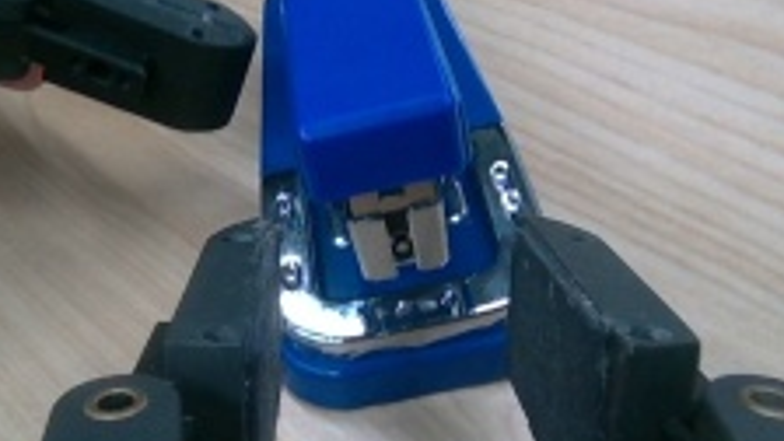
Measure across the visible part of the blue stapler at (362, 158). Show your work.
Actual size ≈ 5.1 cm
Edge pixels: (265, 172), (504, 138)
Apparent size = √((504 − 265)² + (172 − 138)²) = 241 px
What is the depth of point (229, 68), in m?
0.155
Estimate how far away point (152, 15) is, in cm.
15.0
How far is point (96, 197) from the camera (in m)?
0.197
